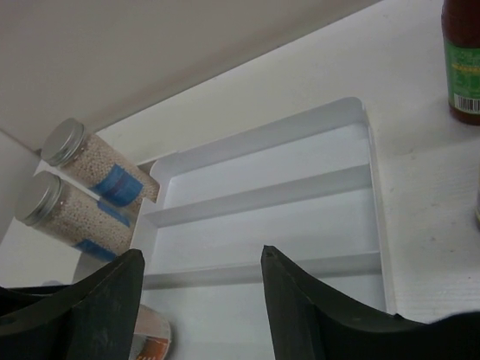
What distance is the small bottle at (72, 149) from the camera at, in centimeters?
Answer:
36.1 cm
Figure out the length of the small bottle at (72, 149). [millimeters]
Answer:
130 mm
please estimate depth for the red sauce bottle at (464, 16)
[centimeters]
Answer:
21.3 cm
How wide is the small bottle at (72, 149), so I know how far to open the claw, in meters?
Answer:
0.053 m
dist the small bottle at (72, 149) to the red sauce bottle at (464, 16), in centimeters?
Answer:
34.8 cm
